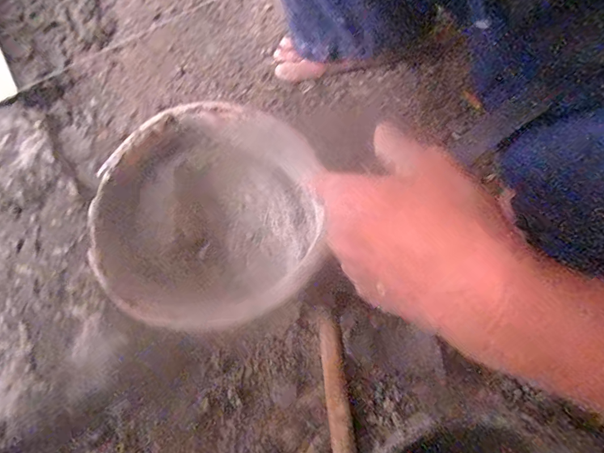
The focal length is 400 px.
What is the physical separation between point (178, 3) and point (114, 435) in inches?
25.44

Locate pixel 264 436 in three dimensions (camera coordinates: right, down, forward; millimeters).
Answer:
(-49, 267, 497)

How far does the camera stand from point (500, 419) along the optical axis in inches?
13.90

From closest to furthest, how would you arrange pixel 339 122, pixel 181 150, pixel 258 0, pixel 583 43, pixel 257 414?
pixel 583 43
pixel 181 150
pixel 257 414
pixel 339 122
pixel 258 0

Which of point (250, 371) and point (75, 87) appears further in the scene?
point (75, 87)

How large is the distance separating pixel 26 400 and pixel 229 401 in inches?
9.32

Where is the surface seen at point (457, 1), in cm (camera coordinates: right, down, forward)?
(14.2, -20.7, 37.8)

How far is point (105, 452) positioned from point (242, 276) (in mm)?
283

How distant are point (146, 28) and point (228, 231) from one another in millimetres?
382

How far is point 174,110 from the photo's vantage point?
42.1cm

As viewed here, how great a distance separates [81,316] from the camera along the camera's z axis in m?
0.477

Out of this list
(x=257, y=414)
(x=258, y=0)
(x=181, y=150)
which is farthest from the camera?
(x=258, y=0)

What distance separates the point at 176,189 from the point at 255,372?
25.6cm

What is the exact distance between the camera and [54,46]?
61.1 cm

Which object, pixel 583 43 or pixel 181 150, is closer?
pixel 583 43

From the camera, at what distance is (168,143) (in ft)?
1.450

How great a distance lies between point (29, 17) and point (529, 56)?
0.710 meters

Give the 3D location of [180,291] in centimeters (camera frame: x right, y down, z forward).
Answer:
(-14.3, 7.6, 45.5)

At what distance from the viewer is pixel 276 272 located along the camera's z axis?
474 millimetres

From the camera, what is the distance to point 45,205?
511 mm

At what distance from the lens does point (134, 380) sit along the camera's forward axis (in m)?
0.488

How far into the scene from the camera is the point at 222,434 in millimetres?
494

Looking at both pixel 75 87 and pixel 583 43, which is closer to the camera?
pixel 583 43
